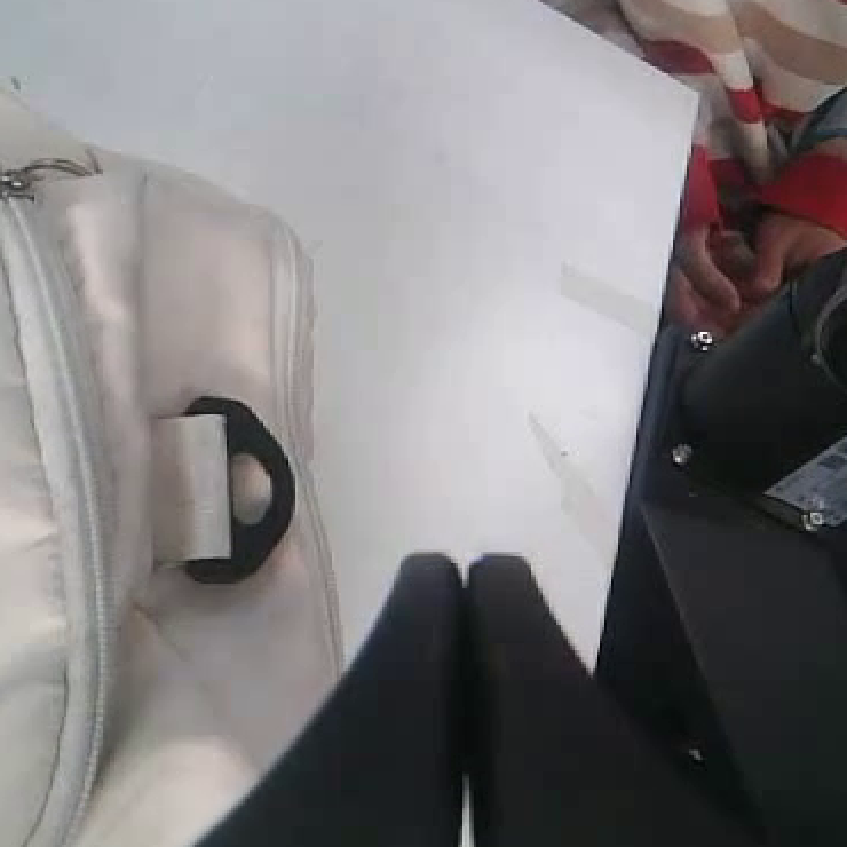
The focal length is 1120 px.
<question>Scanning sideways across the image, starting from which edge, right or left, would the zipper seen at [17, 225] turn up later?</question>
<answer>Right.</answer>
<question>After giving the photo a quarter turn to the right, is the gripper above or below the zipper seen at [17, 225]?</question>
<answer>Below.</answer>
